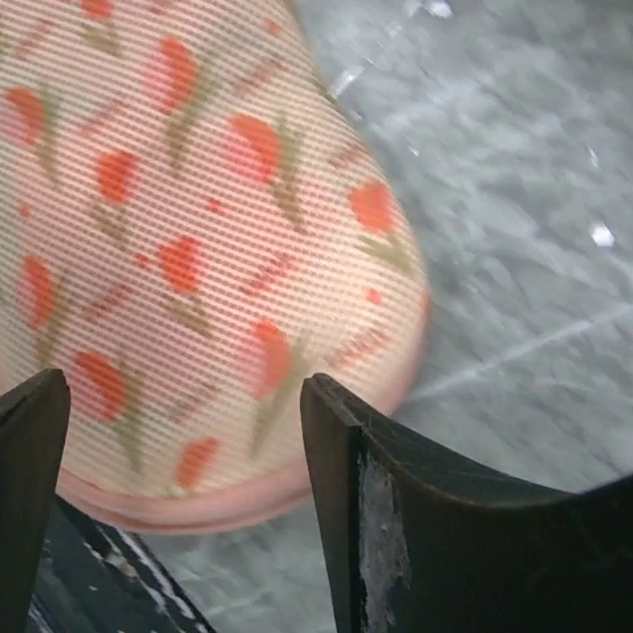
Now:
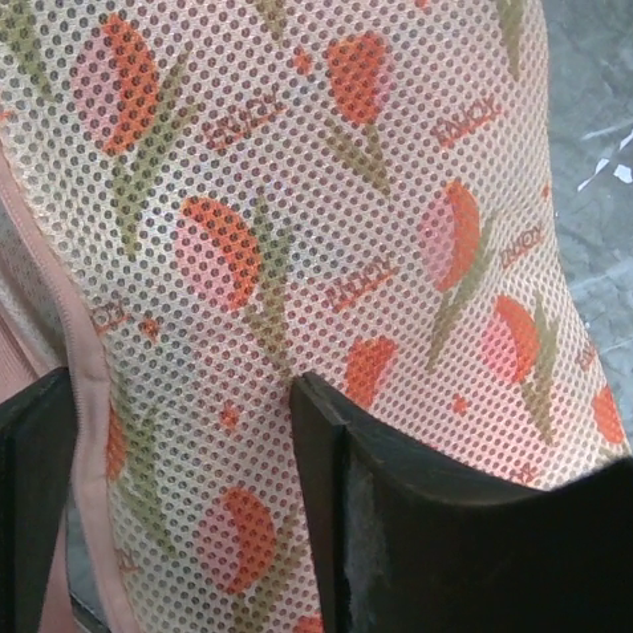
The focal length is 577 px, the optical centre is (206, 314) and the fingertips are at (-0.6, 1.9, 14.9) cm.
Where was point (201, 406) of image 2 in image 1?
[11, 207]
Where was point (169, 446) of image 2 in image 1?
out of view
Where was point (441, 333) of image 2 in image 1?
[179, 147]
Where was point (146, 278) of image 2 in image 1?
out of view
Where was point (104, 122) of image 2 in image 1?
out of view
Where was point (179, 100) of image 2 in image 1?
[1, 37]
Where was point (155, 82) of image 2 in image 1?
out of view
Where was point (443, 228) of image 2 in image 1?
[162, 70]
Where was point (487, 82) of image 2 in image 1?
out of view
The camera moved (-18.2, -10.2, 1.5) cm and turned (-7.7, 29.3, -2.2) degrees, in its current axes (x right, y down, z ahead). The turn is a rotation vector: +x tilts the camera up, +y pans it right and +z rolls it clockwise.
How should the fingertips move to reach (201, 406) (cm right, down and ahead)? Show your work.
Same point in image 1: (11, 207)
Lens distortion: small
With the camera's turn undone = (11, 207) rotated by (7.7, -29.3, 2.2) degrees = (-449, 39)
Shift in x = -449 − 201 = -650 px
Pixels from centre = -449 − 206 = -655 px
Depth = (focal length × move right − pixels from centre × move ahead) / shift = (577 × (-18.2) − (-655) × 1.5) / (-650) = (-10501.4 − (-982.5)) / (-650) = -9518.9 / (-650) = 14.6 cm
Right of the camera = (x − centre x) × depth / focal length = (201 − 206) × 14.6 / 577 = -0.1 cm
Down from the camera = (y − centre y) × depth / focal length = (406 − 314) × 14.6 / 577 = 2.3 cm
From the fingertips = (right, down, depth) − fingertips = (-0.1, 2.3, 14.6) − (-0.6, 1.9, 14.9) = (0.5, 0.4, -0.3) cm
Between the fingers? yes
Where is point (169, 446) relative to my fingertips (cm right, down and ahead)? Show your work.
Same point in image 1: out of view, so can't triangulate
Depth by eye ≈ 14.7 cm
Right of the camera = (x − centre x) × depth / focal length = (169 − 206) × 14.7 / 577 = -0.9 cm
Down from the camera = (y − centre y) × depth / focal length = (446 − 314) × 14.7 / 577 = 3.4 cm
From the fingertips = (right, down, depth) − fingertips = (-0.9, 3.4, 14.7) − (-0.6, 1.9, 14.9) = (-0.3, 1.5, -0.2) cm
Between the fingers? yes
